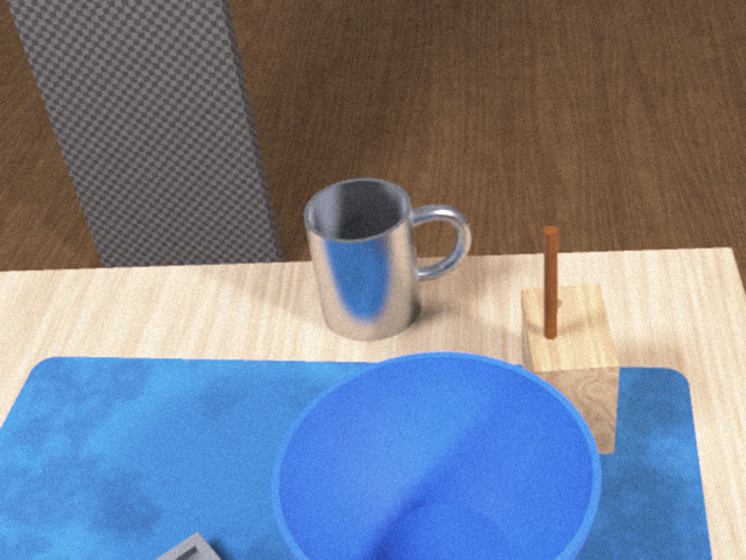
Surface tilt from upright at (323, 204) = 0°
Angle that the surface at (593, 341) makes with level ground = 0°
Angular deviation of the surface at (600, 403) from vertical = 0°
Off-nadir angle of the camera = 50°
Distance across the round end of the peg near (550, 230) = 0.7 centimetres
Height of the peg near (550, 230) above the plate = 7.0 centimetres
